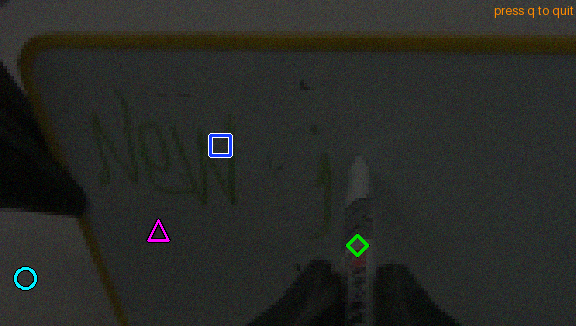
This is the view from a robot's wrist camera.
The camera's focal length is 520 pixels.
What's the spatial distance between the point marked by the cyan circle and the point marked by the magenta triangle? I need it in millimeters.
220mm
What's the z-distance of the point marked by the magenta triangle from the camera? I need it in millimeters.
272mm
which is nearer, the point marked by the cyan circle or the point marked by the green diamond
the point marked by the green diamond
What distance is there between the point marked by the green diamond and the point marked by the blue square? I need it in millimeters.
102mm
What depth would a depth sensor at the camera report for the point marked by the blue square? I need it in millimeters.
236mm
